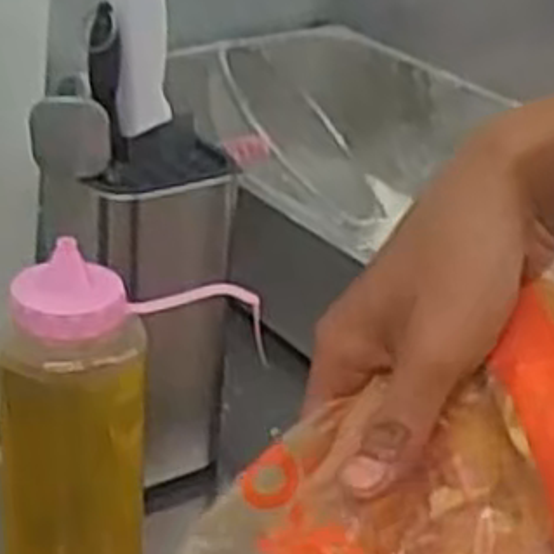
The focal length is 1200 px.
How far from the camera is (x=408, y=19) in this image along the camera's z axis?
147.2 cm

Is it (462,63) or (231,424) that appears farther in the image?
(462,63)

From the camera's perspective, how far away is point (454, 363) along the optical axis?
442mm

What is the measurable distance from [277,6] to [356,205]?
0.280 m

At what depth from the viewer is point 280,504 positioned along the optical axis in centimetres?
47.2

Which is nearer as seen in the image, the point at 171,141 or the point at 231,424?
the point at 171,141

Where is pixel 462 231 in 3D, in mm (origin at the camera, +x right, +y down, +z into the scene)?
(66, -16, 436)

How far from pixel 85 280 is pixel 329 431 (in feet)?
0.671

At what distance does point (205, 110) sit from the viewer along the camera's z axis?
4.189 feet

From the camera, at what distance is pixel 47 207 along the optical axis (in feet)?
2.403

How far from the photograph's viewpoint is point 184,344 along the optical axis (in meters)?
0.821

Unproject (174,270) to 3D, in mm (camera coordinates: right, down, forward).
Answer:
(-65, -4, 763)

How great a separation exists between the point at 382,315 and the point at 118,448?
0.341 metres

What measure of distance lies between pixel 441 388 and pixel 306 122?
0.889 metres

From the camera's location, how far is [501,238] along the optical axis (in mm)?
440

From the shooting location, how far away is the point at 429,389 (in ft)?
1.442

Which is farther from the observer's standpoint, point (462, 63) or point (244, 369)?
point (462, 63)

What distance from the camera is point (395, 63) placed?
1.286 m

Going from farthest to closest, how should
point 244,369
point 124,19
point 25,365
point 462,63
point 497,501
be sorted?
point 462,63, point 244,369, point 124,19, point 25,365, point 497,501

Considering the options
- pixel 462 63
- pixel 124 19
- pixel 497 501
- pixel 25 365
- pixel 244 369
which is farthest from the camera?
pixel 462 63

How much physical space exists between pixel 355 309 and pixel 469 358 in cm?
4.5

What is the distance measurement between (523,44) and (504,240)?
1.208 m

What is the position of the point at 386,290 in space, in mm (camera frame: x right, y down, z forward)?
(39, 5, 440)
